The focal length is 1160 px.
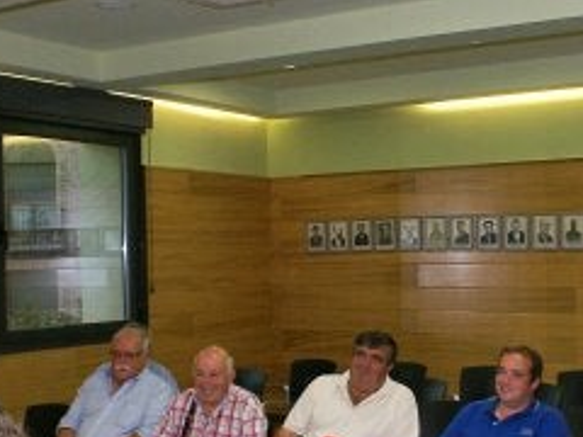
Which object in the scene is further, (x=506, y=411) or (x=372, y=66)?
(x=372, y=66)

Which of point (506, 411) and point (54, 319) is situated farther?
point (54, 319)

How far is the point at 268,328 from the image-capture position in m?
9.15

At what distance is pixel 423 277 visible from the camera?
333 inches

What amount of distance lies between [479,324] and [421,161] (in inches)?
50.3

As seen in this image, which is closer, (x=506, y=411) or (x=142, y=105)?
(x=506, y=411)

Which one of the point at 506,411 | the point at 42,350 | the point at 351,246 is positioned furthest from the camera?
the point at 351,246

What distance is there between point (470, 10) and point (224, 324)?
3.63 meters

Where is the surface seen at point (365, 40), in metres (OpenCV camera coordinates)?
(0.39, -0.93, 6.19)

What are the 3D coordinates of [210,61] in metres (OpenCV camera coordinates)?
(-0.46, -0.89, 6.75)

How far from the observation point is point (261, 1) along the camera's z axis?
5686 mm

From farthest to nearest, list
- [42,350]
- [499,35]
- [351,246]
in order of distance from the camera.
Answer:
[351,246]
[42,350]
[499,35]

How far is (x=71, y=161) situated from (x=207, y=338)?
1758mm

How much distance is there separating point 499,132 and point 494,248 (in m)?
0.81

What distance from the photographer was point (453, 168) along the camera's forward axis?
330 inches

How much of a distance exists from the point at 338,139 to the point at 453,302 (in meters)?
1.59

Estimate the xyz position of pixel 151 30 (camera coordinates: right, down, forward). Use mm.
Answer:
(-774, -1041, 6603)

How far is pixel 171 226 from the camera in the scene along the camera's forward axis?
323 inches

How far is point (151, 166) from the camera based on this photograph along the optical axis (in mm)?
8084

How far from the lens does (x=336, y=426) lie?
490 centimetres

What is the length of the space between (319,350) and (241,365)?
0.61 meters

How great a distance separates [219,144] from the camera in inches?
346

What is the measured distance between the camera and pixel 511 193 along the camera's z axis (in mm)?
8091
